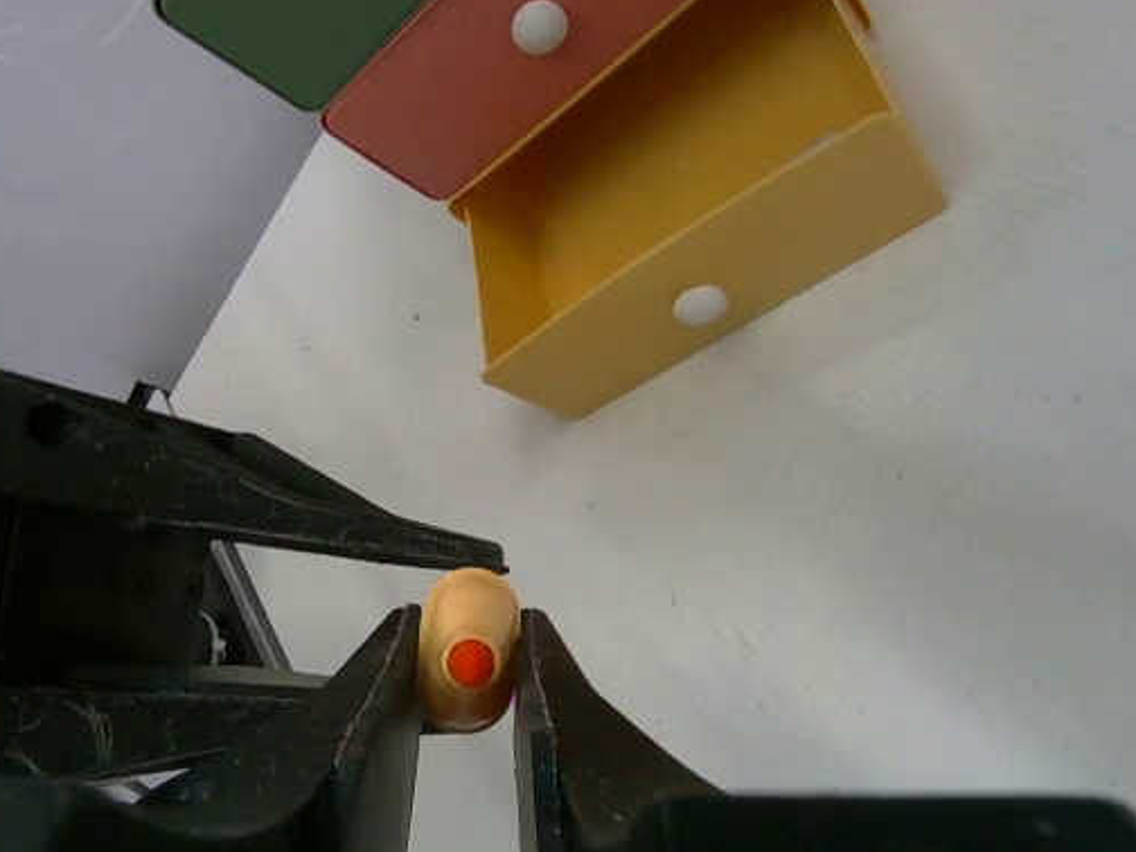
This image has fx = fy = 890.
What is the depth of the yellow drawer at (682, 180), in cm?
36.7
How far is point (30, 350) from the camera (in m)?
0.726
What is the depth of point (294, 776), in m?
0.078
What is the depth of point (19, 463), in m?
0.139
